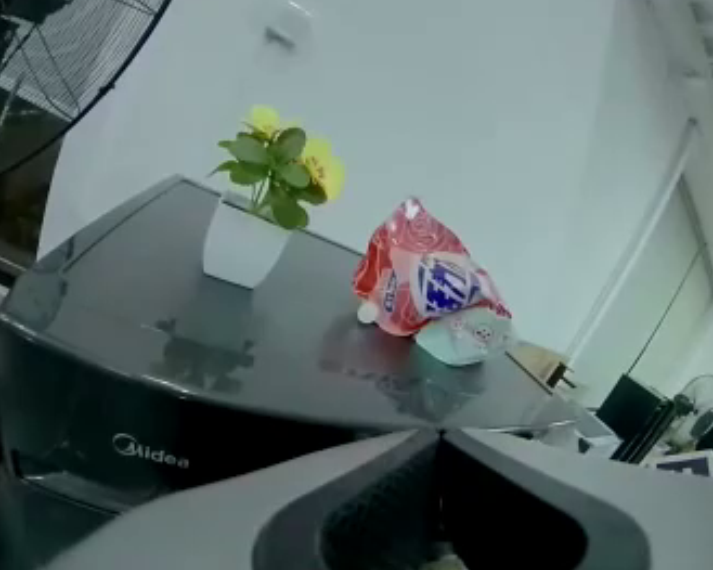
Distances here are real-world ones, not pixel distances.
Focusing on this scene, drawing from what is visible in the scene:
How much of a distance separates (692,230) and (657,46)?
1.876 m

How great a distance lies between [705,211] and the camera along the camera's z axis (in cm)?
174.0

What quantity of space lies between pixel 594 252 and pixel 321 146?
1.648 metres

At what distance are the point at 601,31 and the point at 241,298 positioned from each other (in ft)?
5.098

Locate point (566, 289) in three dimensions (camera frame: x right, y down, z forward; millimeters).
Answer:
(1036, 29, 1406)

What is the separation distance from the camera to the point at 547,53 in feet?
2.809

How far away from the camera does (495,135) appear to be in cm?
95.6

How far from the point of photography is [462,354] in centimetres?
36.4

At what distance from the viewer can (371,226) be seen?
0.988 meters

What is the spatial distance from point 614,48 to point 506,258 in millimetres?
1043

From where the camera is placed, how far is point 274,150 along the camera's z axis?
257mm

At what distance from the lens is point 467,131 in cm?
92.6

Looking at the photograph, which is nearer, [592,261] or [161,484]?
[161,484]

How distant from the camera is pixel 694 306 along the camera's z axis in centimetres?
249.2

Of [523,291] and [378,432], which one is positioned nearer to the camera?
[378,432]

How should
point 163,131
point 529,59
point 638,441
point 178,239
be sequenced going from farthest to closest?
point 638,441, point 529,59, point 163,131, point 178,239

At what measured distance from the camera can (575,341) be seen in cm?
162.5

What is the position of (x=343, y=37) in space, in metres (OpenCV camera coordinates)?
(-0.060, -0.637, 0.735)

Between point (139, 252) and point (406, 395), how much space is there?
0.258m

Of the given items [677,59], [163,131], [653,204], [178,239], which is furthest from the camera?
[653,204]

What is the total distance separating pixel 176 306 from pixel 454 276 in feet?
0.909

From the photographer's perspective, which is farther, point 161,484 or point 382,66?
point 382,66

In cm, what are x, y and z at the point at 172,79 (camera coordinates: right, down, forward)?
(-46.0, -47.6, 68.1)
